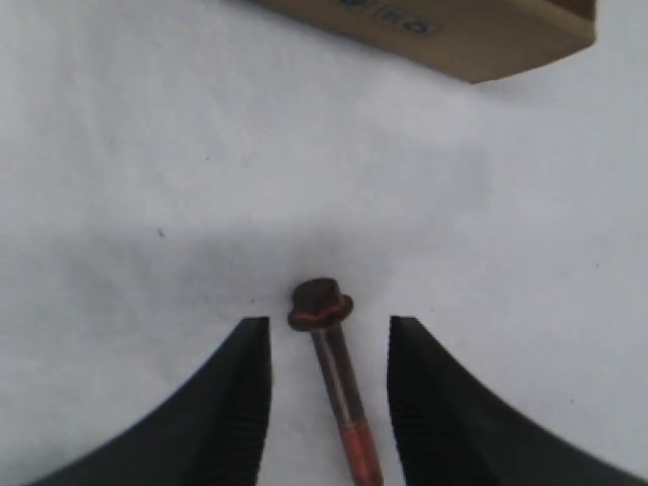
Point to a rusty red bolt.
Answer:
(329, 349)

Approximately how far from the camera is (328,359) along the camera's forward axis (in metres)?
0.150

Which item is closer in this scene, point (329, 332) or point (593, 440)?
point (329, 332)

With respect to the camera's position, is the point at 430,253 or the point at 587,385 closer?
the point at 430,253

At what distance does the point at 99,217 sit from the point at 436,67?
0.111 meters

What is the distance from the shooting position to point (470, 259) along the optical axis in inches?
7.09

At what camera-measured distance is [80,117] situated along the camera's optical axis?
0.131 metres

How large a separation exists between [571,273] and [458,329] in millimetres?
56

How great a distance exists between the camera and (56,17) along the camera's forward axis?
12.8 cm

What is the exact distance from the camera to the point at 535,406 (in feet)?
0.638

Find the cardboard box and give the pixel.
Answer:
[461,34]

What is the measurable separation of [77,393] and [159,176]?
0.061 m

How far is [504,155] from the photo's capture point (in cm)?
18.4

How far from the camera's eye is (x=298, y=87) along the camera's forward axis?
0.501ft

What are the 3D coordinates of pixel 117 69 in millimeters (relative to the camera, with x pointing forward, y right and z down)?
(134, -55, -40)

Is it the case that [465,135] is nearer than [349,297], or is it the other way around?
[349,297]

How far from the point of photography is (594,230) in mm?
203

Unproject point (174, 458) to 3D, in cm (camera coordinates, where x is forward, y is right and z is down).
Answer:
(6.5, -1.9, 3.0)

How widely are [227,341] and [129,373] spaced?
52 millimetres
